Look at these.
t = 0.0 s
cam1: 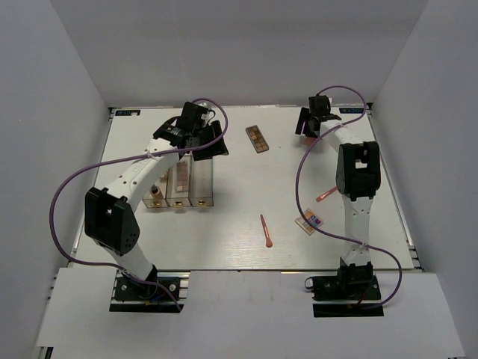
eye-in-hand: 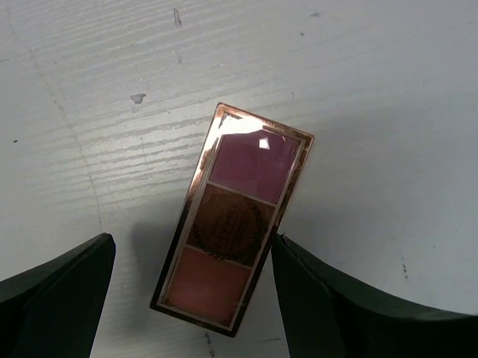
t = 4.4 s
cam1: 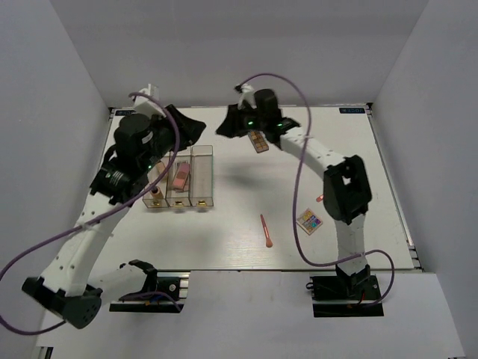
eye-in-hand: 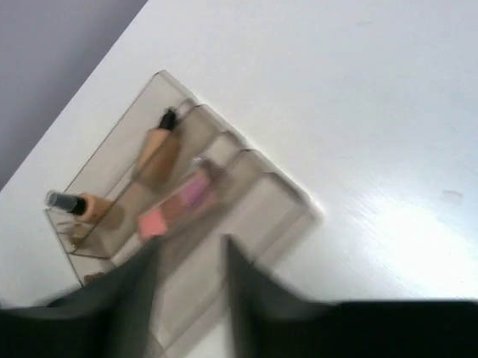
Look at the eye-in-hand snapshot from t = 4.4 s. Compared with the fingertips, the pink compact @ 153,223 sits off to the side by two inches to the left.
